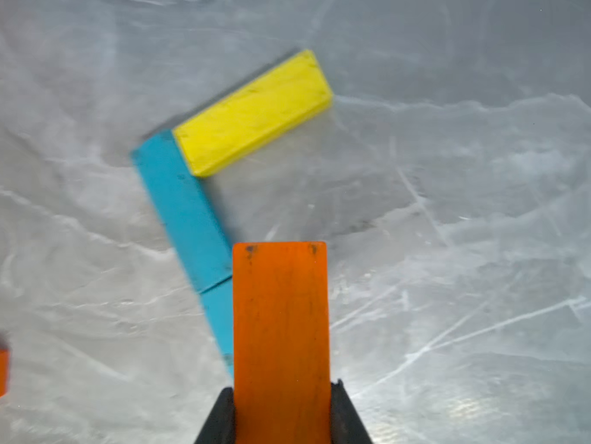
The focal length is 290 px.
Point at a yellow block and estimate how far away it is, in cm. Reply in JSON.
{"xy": [286, 96], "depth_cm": 16.4}
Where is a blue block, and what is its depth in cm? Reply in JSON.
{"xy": [197, 236], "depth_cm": 16.7}
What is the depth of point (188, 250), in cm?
16.8
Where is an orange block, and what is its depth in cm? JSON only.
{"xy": [281, 272], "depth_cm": 8.5}
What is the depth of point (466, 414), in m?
0.163
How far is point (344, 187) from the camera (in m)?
0.174
